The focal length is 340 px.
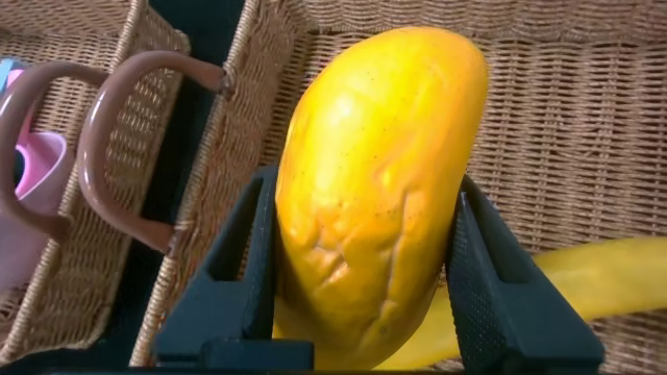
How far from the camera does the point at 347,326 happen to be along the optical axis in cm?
10.5

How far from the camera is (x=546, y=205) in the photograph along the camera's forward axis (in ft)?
0.714

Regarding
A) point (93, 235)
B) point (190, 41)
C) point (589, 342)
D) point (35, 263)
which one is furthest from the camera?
point (190, 41)

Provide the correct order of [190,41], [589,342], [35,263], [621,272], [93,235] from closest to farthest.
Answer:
[589,342] < [621,272] < [35,263] < [93,235] < [190,41]

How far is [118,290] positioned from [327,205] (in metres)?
0.272

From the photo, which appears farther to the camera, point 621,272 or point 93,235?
point 93,235

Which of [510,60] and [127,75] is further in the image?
[510,60]

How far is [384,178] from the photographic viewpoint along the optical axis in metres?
0.092

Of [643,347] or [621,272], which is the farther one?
[643,347]

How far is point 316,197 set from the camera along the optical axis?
3.77 inches

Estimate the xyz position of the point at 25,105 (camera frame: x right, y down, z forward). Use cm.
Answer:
(-16.9, -4.7, 18.5)

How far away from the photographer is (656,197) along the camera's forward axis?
0.665 ft

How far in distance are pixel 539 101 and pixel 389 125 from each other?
0.654 feet

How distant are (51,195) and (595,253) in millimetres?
332

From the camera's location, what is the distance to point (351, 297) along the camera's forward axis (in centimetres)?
10.1

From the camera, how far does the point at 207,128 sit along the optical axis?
0.705 feet

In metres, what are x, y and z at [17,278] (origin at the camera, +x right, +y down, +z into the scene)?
(-0.206, 0.058, 0.220)

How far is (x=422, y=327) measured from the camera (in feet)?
0.592

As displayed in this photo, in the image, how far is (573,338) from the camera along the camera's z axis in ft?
0.246

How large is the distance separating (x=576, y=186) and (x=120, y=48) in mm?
336

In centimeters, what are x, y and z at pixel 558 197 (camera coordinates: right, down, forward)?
(14.7, 0.4, 21.7)

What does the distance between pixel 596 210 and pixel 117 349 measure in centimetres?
36.3

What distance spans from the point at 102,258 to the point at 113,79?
0.166 metres
